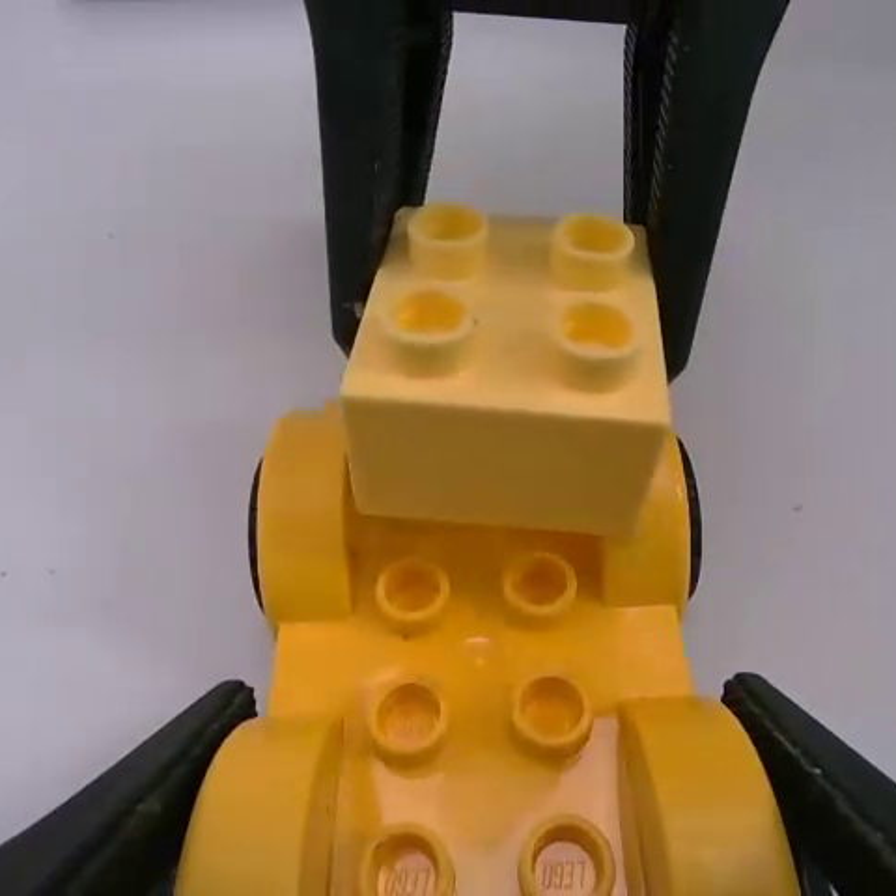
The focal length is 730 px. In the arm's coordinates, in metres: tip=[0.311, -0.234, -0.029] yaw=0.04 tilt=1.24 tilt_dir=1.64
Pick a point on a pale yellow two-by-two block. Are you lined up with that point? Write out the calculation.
Pale yellow two-by-two block: at (506, 439)
Going straight down, the gripper lands at: (493, 719)
Gap right in the picture ≈ 0.004 m
Gap up in the picture ≈ 0.012 m
Picture right, in the arm's axes = (cos(yaw), sin(yaw)) = (cos(0.04), sin(0.04)) = (0.999, 0.040)
Picture up, in the arm's axes = (-sin(yaw), cos(yaw)) = (-0.040, 0.999)
Move = gap right × picture right + gap up × picture up = 0.004 × (0.999, 0.040) + 0.012 × (-0.040, 0.999) = (0.004, 0.012) m
Goal = tip + move = (0.311, -0.234) + (0.004, 0.012) = (0.315, -0.222) m
Distance to move = √(0.004² + 0.012²) = 0.013 m
Lined up (within 0.02 m)? 0.013 < 0.02, so yes
